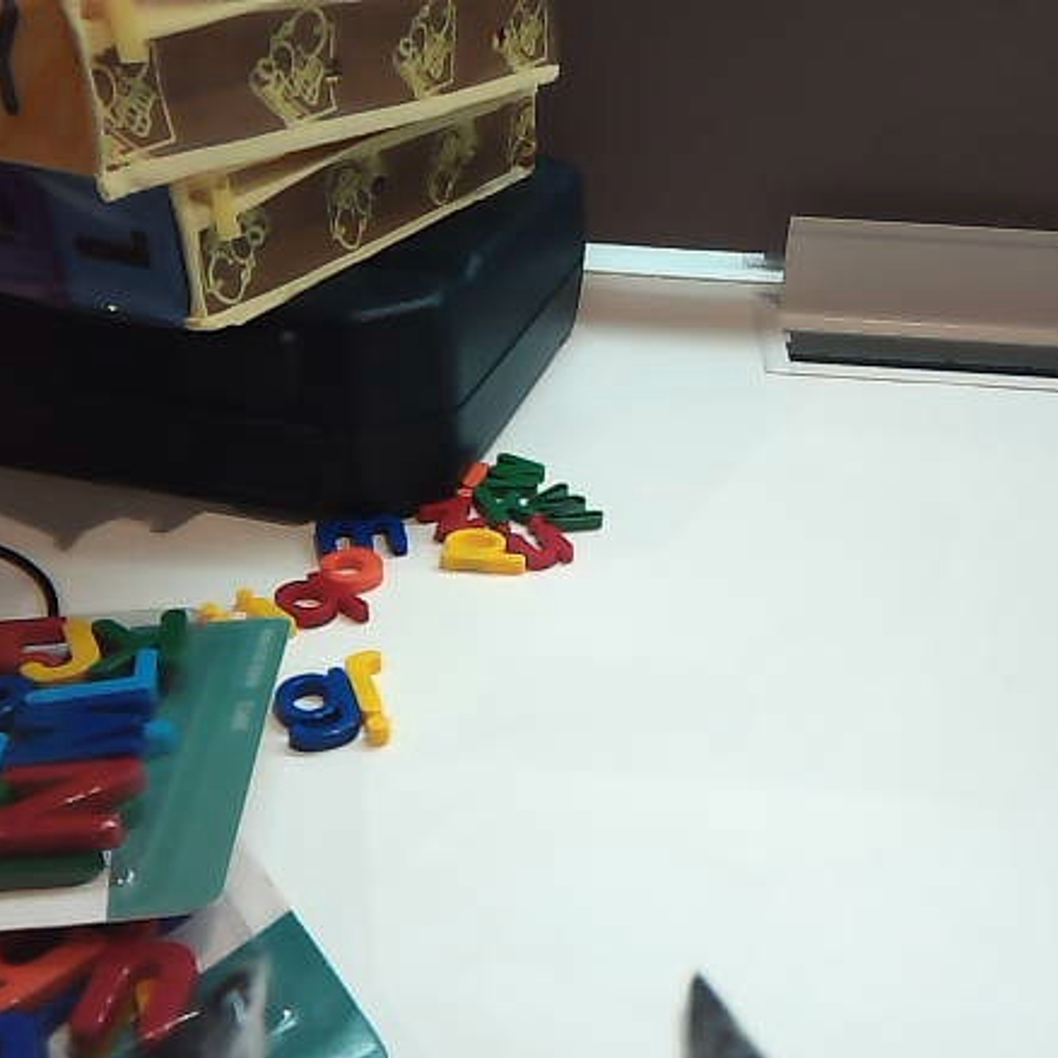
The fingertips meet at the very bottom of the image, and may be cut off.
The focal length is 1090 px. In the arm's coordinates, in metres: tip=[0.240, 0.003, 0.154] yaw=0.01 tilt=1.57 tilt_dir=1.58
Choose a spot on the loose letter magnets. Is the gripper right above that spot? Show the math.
Loose letter magnets: pixel (447, 543)
Spot straight below the gripper: below the image
Error right in the image ≈ -0.043 m
Error up in the image ≈ 0.307 m
Image right, in the arm's axes = (cos(yaw), sin(yaw)) = (cos(0.01), sin(0.01)) = (1.000, 0.010)
Image up, in the arm's axes = (-sin(yaw), cos(yaw)) = (-0.010, 1.000)
Move = error right · image right + error up · image up = -0.043 · (1.000, 0.010) + 0.307 · (-0.010, 1.000) = (-0.046, 0.307) m
New position = tip + move = (0.240, 0.003) + (-0.046, 0.307) = (0.194, 0.310) m
Length of the move = √((-0.046)² + 0.307²) = 0.310 m
Lined up (within 0.02 m)? 0.310 ≥ 0.02, so no
